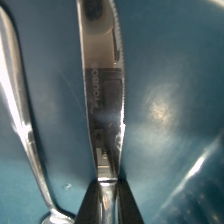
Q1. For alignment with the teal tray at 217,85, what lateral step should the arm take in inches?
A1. Right by 1.7 inches

